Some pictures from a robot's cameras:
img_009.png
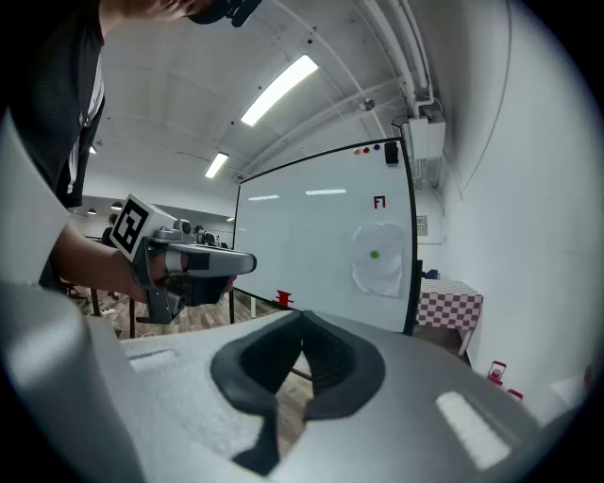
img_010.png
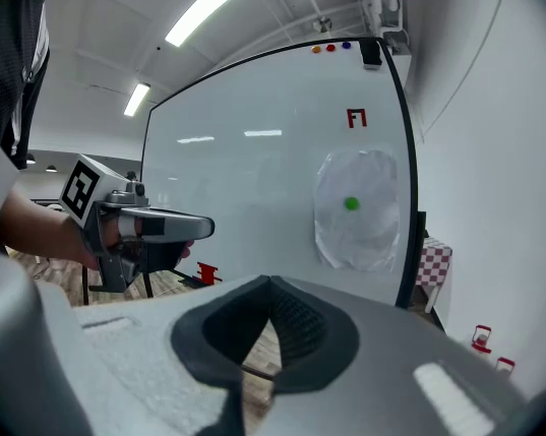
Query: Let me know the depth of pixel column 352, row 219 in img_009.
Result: 0.63 m
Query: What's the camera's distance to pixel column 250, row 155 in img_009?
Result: 3.41 m
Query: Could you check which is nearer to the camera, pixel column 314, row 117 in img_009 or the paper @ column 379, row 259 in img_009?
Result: the paper @ column 379, row 259 in img_009
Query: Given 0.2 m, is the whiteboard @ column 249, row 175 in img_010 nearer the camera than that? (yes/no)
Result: no
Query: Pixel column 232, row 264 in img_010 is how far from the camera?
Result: 0.51 m
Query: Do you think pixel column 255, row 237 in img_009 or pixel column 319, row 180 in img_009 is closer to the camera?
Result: pixel column 319, row 180 in img_009
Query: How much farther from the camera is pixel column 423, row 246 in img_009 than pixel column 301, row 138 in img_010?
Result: 2.69 m
